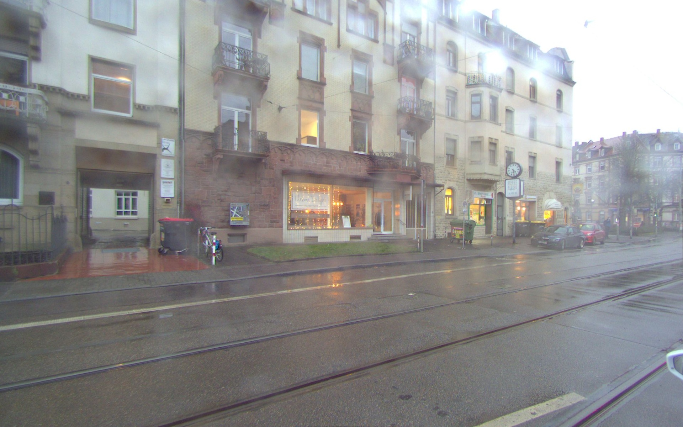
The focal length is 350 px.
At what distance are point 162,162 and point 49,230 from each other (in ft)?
21.0

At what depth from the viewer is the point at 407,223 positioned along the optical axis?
2364 centimetres

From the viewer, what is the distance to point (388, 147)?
22370 mm

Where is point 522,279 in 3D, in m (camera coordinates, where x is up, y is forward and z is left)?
(-1.52, 8.71, -4.45)

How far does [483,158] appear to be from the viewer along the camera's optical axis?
1034 inches

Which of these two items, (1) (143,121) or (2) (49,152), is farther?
(1) (143,121)

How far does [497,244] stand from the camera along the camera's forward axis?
20150 millimetres

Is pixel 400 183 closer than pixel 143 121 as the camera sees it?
No

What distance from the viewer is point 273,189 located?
58.8 feet

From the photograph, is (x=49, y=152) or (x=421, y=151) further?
(x=421, y=151)

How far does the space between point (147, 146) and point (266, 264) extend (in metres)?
7.94

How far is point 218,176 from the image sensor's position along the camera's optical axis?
53.6 ft

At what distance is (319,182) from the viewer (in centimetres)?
1956

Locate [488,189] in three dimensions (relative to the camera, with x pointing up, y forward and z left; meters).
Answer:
(2.05, 28.25, -11.69)

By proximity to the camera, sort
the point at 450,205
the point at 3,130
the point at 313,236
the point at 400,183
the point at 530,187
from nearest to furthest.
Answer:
the point at 3,130, the point at 313,236, the point at 400,183, the point at 450,205, the point at 530,187

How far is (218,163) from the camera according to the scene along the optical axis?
16.3m

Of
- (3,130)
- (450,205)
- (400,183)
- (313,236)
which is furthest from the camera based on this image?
(450,205)

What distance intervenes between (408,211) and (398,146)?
611 centimetres

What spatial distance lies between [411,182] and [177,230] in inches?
586

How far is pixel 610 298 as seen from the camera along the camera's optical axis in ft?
22.3

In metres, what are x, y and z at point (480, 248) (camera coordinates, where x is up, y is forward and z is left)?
(-1.60, 18.22, -7.10)

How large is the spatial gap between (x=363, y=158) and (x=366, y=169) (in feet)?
2.23

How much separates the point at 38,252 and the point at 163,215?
16.2 feet
